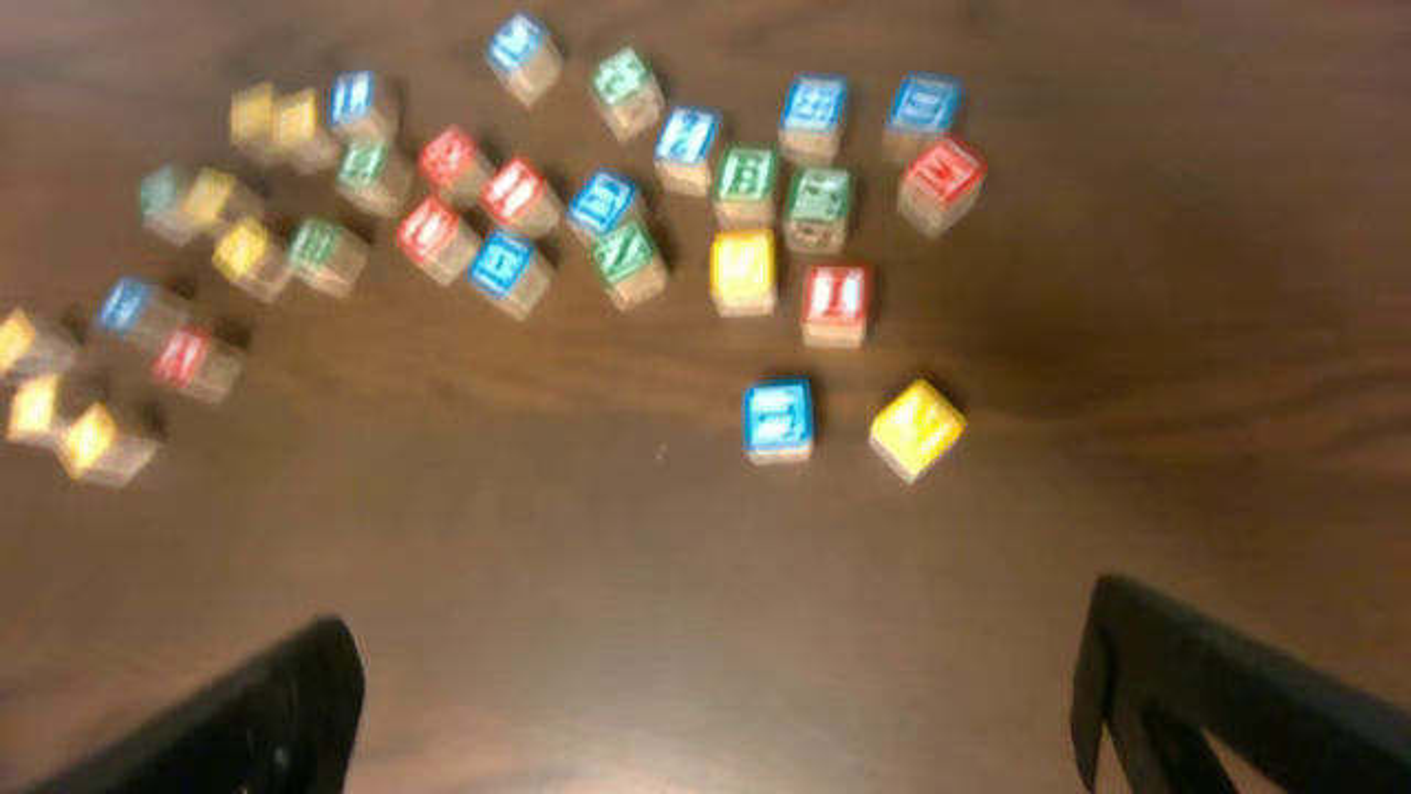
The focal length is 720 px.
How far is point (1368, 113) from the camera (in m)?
0.35
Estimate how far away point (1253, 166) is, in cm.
35.9
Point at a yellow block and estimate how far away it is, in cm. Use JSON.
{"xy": [741, 250], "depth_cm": 36.9}
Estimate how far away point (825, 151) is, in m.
0.40
